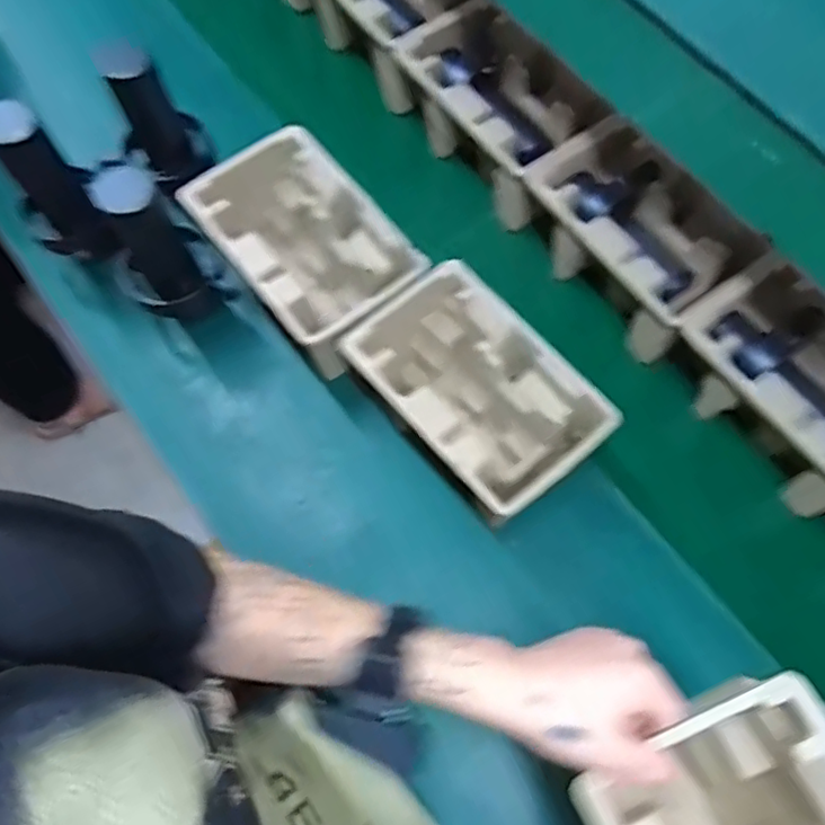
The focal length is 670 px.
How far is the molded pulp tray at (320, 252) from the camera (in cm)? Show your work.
Edge pixels: (188, 182), (344, 371)
Physical size ≈ 25.5 cm
Size in the image = √((344 − 188)² + (371 − 182)²) = 245 px
Distance from the camera = focal length × physical size / size in the image = 670 × 25.5 / 245 = 69.7 cm
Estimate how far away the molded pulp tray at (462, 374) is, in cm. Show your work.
Edge pixels: (397, 295), (563, 478)
Physical size ≈ 23.7 cm
Size in the image = √((563 − 397)² + (478 − 295)²) = 247 px
Distance from the camera = focal length × physical size / size in the image = 670 × 23.7 / 247 = 64.3 cm
